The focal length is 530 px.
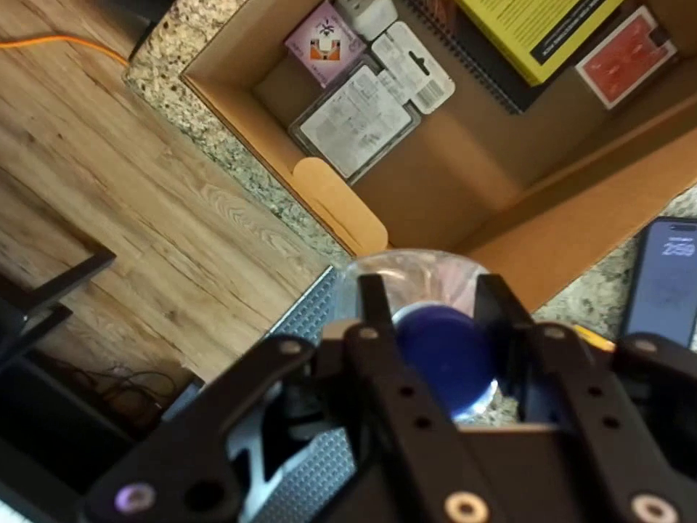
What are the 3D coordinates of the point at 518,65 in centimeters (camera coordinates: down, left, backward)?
(-21.3, -18.5, -58.4)

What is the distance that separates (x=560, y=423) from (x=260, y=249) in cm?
149.7

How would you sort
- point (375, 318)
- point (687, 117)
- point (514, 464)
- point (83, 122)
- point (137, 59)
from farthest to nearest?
point (83, 122) → point (137, 59) → point (687, 117) → point (375, 318) → point (514, 464)

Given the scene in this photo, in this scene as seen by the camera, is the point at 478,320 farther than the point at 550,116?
No

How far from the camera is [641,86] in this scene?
60.4 cm

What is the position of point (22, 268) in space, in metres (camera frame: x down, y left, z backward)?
(0.020, 0.965, -1.557)

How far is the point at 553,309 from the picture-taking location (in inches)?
22.76

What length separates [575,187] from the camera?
0.547 meters

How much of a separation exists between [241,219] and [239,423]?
147.7 cm

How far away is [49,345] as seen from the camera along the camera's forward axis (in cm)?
162.3

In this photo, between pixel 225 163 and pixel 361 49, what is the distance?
0.694 ft

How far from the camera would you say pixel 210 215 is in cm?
153.0

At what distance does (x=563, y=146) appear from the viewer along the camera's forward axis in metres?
0.633

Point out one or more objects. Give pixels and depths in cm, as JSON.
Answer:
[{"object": "red pack", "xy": [625, 57], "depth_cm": 59.5}, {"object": "small purple carton", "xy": [326, 46], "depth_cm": 54.8}, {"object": "phone", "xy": [671, 280], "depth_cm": 54.5}, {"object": "speckled counter", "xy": [584, 298], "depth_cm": 57.2}, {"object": "yellow book", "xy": [534, 37], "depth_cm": 56.7}, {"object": "cardboard box", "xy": [597, 224], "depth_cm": 45.3}]

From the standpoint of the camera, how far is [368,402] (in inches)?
3.85

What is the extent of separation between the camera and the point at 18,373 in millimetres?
1507

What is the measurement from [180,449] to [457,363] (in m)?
0.082

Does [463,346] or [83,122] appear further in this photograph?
[83,122]
